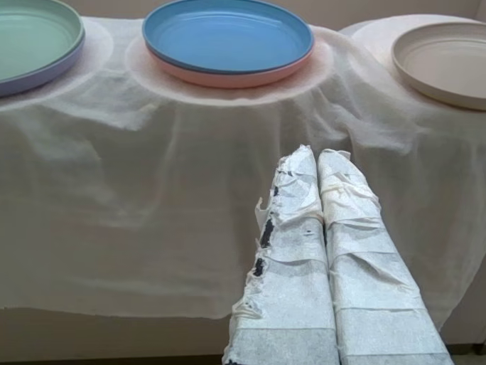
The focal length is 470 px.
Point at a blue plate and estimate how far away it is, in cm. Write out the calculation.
Position in the image: (212, 33)
Edges: (143, 35), (312, 35)
Size in the image = 312 - 143 = 169 px
Real size ≈ 19.8 cm
Depth = focal length × real size / size in the image = 470 × 19.8 / 169 = 55.1 cm
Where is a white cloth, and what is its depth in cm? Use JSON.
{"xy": [64, 193], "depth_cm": 45.0}
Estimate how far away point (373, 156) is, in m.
0.489
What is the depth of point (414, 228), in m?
0.533
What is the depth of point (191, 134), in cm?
46.4
